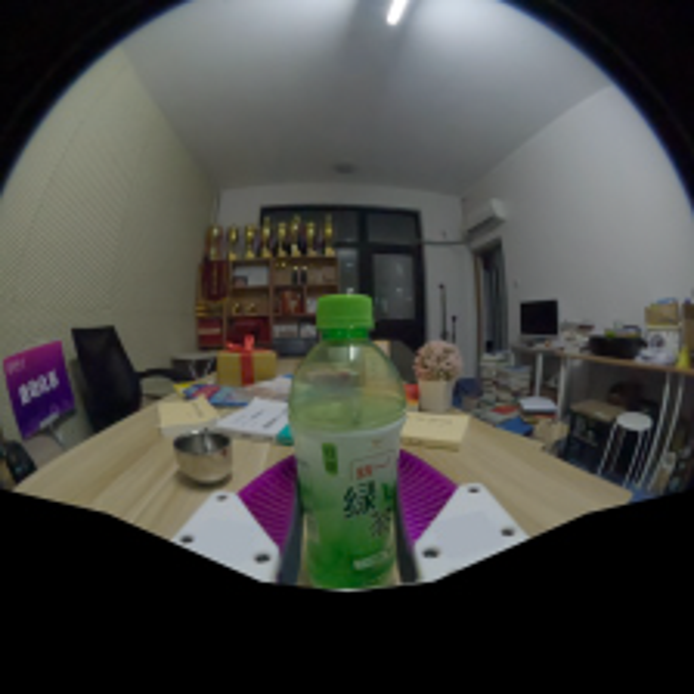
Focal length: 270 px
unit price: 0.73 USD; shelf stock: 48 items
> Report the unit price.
The unit price is 0.73 USD.
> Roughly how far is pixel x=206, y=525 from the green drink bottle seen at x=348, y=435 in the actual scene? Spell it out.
six centimetres
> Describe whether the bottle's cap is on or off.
The cap is on the bottle.
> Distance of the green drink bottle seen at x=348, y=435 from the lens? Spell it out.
nine centimetres
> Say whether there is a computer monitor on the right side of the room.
Yes, there is one.
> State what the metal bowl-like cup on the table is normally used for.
It is normally used for holding food or drink.
